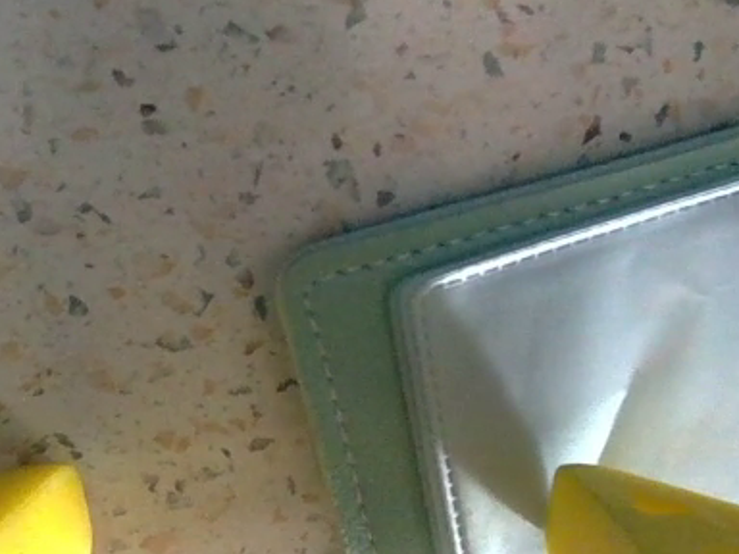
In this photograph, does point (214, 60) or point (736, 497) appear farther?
point (736, 497)

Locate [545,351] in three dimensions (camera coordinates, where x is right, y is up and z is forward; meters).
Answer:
(0.022, -0.009, 0.098)

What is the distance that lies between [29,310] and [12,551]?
0.025 metres

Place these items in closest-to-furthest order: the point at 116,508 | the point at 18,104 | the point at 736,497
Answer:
the point at 18,104, the point at 116,508, the point at 736,497

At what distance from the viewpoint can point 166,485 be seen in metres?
0.094

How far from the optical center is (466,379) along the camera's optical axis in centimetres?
9.8

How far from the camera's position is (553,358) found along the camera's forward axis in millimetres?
99

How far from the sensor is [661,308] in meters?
0.101

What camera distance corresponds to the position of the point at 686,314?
0.102 meters

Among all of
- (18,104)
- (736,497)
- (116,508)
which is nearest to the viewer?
(18,104)

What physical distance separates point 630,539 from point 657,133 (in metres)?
0.047

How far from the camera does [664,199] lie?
9.6 centimetres

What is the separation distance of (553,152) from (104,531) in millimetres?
72

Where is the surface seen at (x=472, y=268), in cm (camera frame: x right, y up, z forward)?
(1.2, 0.1, 9.1)

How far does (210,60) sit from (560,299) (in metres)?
0.051

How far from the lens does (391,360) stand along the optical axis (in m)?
0.095

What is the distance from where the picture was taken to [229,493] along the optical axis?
0.316 ft

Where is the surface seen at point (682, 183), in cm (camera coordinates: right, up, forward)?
(3.9, 1.2, 9.6)

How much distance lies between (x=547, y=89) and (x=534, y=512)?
0.058m

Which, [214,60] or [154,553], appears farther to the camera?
[154,553]

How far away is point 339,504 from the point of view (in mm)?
101

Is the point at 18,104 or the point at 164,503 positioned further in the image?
the point at 164,503

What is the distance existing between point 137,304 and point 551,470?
5.9cm
